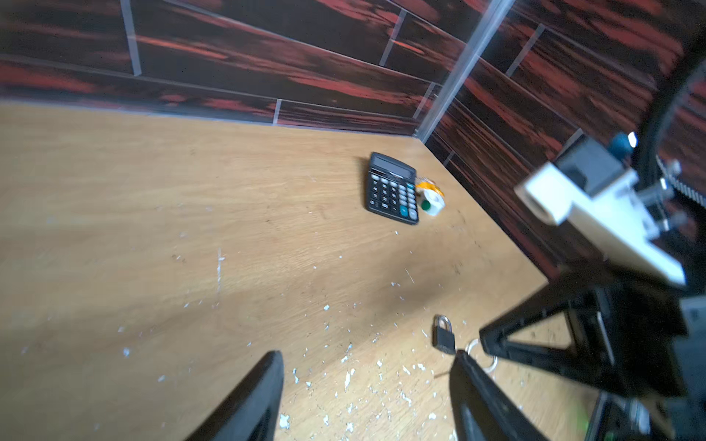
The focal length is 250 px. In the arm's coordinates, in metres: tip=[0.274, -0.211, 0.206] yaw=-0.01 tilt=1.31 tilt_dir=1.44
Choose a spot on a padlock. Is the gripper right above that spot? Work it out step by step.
Padlock: at (442, 336)
Spot straight below the gripper: below the image
Error right in the image ~ 0.207 m
Error up in the image ~ 0.124 m
Image right, in the arm's axes = (cos(yaw), sin(yaw)) = (cos(-0.01), sin(-0.01)) = (1.000, -0.010)
Image up, in the arm's axes = (-sin(yaw), cos(yaw)) = (0.010, 1.000)
Move = error right * image right + error up * image up = 0.207 * (1.000, -0.010) + 0.124 * (0.010, 1.000) = (0.208, 0.122) m
Goal = tip + move = (0.274, -0.211) + (0.208, 0.122) = (0.482, -0.089) m
Length of the move = sqrt(0.208**2 + 0.122**2) = 0.241 m
Lined up (within 0.02 m)? 0.241 >= 0.02, so no
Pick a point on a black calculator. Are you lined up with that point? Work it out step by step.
Black calculator: at (391, 198)
Spot straight below the gripper: below the image
Error right in the image ~ 0.139 m
Error up in the image ~ 0.369 m
Image right, in the arm's axes = (cos(yaw), sin(yaw)) = (cos(-0.01), sin(-0.01)) = (1.000, -0.010)
Image up, in the arm's axes = (-sin(yaw), cos(yaw)) = (0.010, 1.000)
Move = error right * image right + error up * image up = 0.139 * (1.000, -0.010) + 0.369 * (0.010, 1.000) = (0.143, 0.368) m
Goal = tip + move = (0.274, -0.211) + (0.143, 0.368) = (0.417, 0.157) m
Length of the move = sqrt(0.143**2 + 0.368**2) = 0.395 m
Lined up (within 0.02 m)? 0.395 >= 0.02, so no
